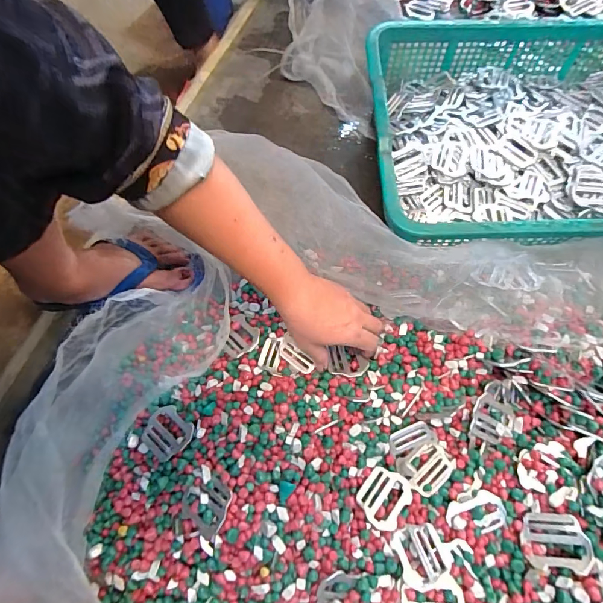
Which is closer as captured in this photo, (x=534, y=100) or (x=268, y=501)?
(x=268, y=501)

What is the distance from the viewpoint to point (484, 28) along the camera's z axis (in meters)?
0.593

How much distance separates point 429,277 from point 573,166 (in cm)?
25.8

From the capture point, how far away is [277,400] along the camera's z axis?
0.431 m

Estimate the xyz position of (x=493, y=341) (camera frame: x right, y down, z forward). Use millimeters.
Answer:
(223, 47, 454)

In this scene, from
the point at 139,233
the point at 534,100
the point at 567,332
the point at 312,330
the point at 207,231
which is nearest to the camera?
the point at 207,231

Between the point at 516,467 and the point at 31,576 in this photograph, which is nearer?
the point at 31,576

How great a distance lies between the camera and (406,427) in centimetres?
44.5

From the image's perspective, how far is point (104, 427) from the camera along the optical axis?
477 mm

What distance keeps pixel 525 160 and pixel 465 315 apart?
0.833ft

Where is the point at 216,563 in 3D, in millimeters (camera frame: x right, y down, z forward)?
(-82, 255, 380)

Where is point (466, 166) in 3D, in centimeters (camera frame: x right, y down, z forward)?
(23.3, -19.0, 55.2)

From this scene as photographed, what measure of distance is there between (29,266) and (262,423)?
1.055 feet

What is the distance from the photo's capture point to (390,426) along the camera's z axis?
1.486 ft

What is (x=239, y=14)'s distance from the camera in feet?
2.715

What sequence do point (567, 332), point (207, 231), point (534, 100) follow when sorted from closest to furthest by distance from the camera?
point (207, 231) < point (567, 332) < point (534, 100)

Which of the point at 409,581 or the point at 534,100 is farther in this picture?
the point at 534,100

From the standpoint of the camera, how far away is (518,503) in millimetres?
403

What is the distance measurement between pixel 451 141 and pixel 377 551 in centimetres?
52.8

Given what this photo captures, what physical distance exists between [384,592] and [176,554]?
212 millimetres

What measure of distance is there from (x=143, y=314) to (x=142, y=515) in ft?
0.761

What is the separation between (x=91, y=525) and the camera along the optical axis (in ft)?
1.428

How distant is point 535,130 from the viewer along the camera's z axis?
570mm
